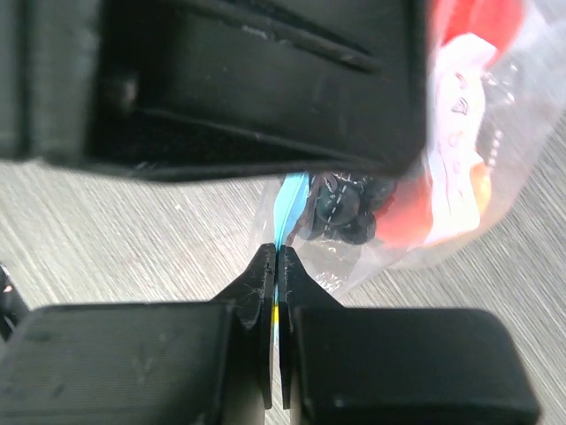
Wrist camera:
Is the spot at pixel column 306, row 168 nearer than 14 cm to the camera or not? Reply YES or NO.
YES
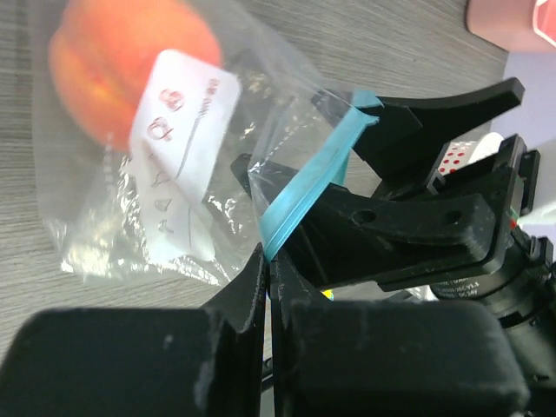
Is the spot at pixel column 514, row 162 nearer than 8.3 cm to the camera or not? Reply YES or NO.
NO
